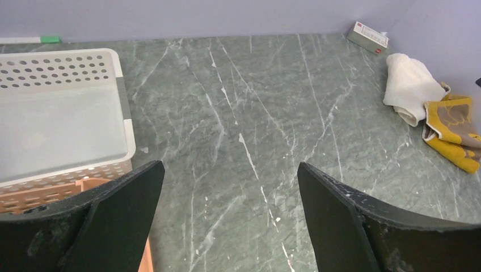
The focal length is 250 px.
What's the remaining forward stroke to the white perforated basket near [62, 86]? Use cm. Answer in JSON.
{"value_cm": 25.6}
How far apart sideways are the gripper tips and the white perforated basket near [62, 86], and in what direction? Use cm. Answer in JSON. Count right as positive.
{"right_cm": -30.9}
